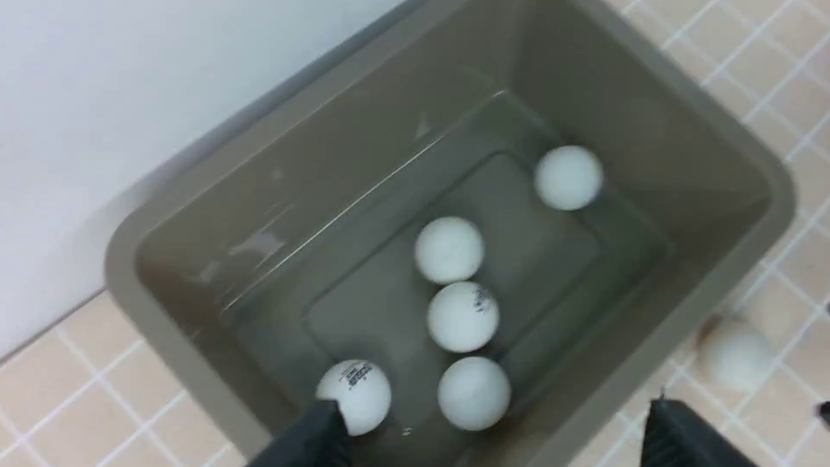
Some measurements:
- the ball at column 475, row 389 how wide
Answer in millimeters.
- roughly 38 mm
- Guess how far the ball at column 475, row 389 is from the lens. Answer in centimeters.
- roughly 40.4 cm
